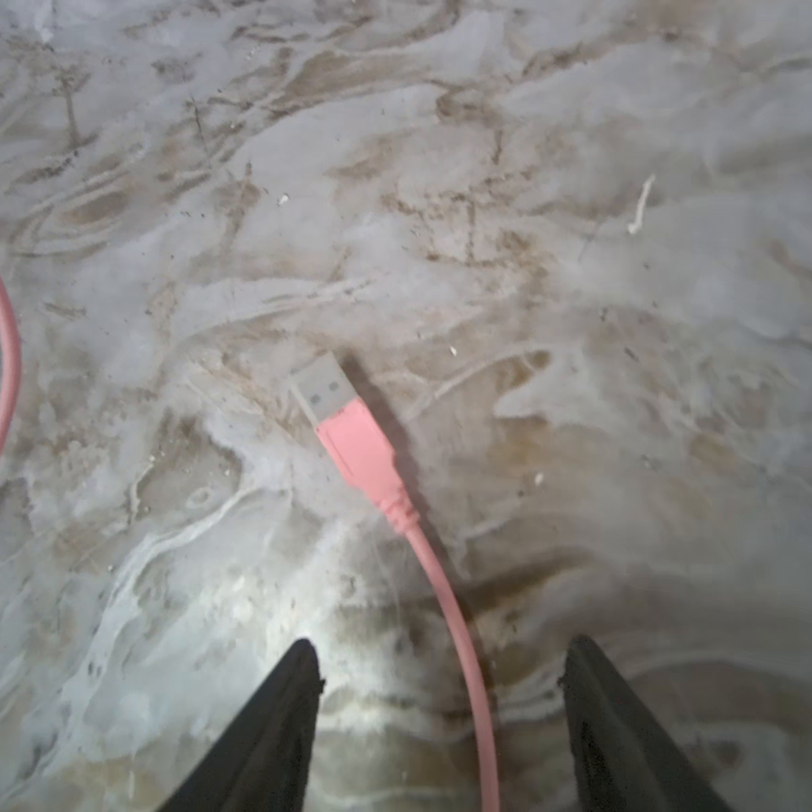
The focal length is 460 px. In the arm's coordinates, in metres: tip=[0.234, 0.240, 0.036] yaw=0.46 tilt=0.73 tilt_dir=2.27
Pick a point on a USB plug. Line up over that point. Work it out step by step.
USB plug: pixel (344, 422)
Spot straight below the gripper: (454, 637)
Offset right in the picture ~ -0.027 m
Offset up in the picture ~ 0.050 m
Picture right, in the arm's axes = (cos(yaw), sin(yaw)) = (cos(0.46), sin(0.46)) = (0.896, 0.444)
Picture up, in the arm's axes = (-sin(yaw), cos(yaw)) = (-0.444, 0.896)
Move = offset right * picture right + offset up * picture up = -0.027 * (0.896, 0.444) + 0.050 * (-0.444, 0.896) = (-0.046, 0.033) m
New position = tip + move = (0.234, 0.240) + (-0.046, 0.033) = (0.188, 0.273) m
Distance to move = sqrt((-0.046)**2 + 0.033**2) = 0.057 m
Lined up to begin with (within 0.02 m)? 0.057 >= 0.02, so no
